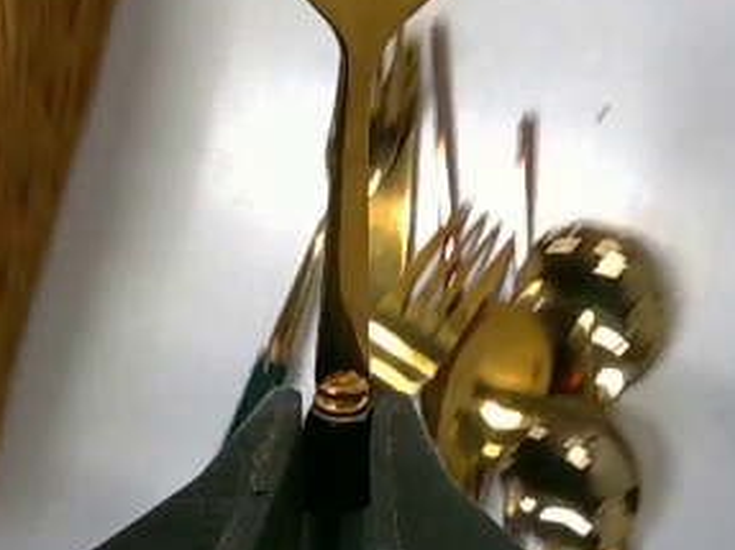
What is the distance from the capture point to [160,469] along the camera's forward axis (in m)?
0.328

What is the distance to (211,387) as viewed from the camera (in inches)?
12.64

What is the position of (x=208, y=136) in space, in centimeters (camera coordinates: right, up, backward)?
(-5.1, 4.4, -32.1)

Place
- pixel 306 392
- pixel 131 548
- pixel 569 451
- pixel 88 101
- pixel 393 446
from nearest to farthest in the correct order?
1. pixel 131 548
2. pixel 393 446
3. pixel 569 451
4. pixel 306 392
5. pixel 88 101

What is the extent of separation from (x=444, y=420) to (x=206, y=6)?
15.1cm

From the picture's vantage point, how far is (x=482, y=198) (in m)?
0.288

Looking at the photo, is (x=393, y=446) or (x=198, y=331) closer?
(x=393, y=446)

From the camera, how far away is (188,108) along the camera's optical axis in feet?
1.064

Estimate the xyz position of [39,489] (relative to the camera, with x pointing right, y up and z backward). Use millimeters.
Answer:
(-113, -74, -346)

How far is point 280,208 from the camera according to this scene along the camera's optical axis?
1.025ft

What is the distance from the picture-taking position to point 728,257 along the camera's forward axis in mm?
263

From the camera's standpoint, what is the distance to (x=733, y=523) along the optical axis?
0.263m

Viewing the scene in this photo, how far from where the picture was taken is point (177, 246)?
326mm

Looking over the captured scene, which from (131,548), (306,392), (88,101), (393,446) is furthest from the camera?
(88,101)

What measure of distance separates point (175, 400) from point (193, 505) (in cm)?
23.3

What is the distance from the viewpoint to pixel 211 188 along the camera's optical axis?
321 mm

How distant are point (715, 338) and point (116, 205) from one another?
19.3cm

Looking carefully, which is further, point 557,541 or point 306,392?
point 306,392

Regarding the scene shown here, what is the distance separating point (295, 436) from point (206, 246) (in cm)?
20.3

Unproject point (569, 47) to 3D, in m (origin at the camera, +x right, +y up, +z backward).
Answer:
(0.056, 0.063, -0.279)

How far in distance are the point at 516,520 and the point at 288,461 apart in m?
0.162

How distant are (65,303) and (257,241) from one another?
76 mm

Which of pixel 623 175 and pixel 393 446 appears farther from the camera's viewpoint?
pixel 623 175
